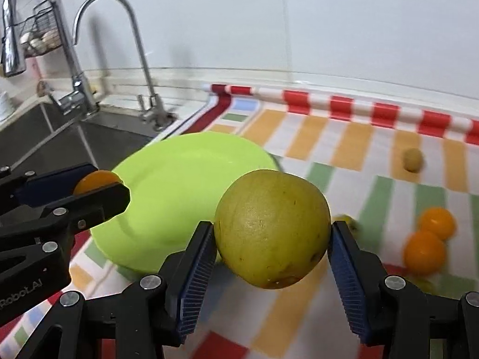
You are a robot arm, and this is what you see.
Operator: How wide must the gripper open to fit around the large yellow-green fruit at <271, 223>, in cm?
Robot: 4.6 centimetres
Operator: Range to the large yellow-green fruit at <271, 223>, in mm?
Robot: 99 millimetres
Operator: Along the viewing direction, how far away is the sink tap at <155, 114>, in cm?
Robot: 47.3 centimetres
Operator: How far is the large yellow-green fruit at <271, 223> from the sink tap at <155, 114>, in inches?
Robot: 17.1 inches
